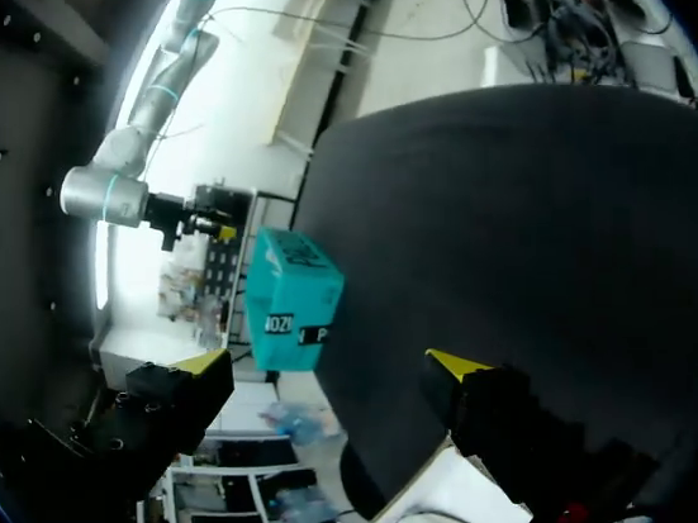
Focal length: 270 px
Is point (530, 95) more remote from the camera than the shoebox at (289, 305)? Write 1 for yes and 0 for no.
0
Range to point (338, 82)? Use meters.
The camera is 2.919 m from point (338, 82).
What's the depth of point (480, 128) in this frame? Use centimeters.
33.4 cm from the camera.
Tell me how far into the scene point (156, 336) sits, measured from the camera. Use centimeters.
That's 300.9 cm.
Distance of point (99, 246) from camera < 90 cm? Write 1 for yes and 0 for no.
0
